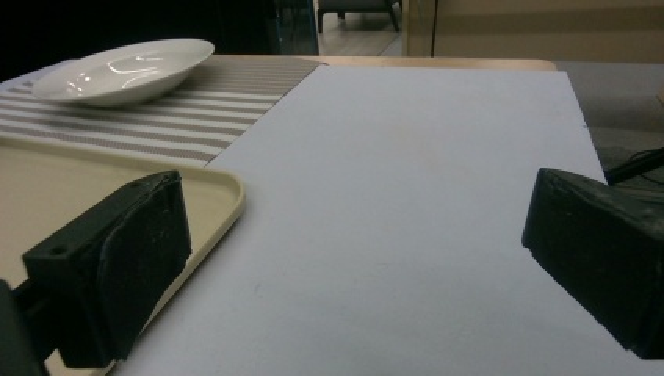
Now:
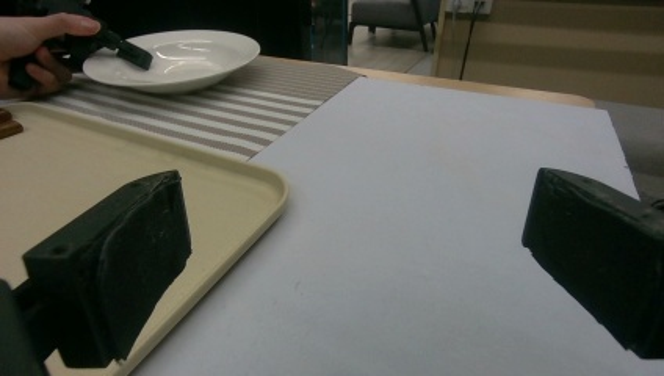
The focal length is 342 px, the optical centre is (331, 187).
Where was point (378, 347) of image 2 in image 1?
[339, 342]
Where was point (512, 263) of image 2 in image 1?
[473, 239]
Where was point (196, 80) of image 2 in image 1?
[149, 88]
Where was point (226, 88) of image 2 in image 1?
[182, 93]
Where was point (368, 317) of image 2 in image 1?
[329, 312]
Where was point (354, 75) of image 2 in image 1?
[314, 64]
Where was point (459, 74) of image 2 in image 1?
[430, 50]
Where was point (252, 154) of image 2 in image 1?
[211, 158]
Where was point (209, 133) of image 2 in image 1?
[166, 142]
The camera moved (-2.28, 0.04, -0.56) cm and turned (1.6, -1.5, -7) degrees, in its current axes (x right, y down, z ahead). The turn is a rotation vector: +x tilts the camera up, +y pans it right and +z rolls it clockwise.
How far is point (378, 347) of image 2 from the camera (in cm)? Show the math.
Same point in image 1: (339, 342)
Lens distortion: small
Without the rotation = (339, 342) rotated by (-1.6, 1.5, 7) degrees = (328, 354)
Shift in x = 328 - 378 = -50 px
Pixels from centre = 328 - 331 = -3 px
Depth = (focal length * move right - pixels from centre * move ahead) / shift = (342 * (-2.28) - (-3) * (-0.56)) / (-50) = (-779.76 - 1.68) / (-50) = -781.44 / (-50) = 15.6 cm
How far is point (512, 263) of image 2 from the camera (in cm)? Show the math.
Same point in image 1: (473, 239)
Lens distortion: small
Without the rotation = (473, 239) rotated by (-1.6, 1.5, 7) degrees = (476, 267)
Shift in x = 476 - 512 = -36 px
Pixels from centre = 476 - 331 = 145 px
Depth = (focal length * move right - pixels from centre * move ahead) / shift = (342 * (-2.28) - 145 * (-0.56)) / (-36) = (-779.76 - (-81.2)) / (-36) = -698.56 / (-36) = 19.4 cm
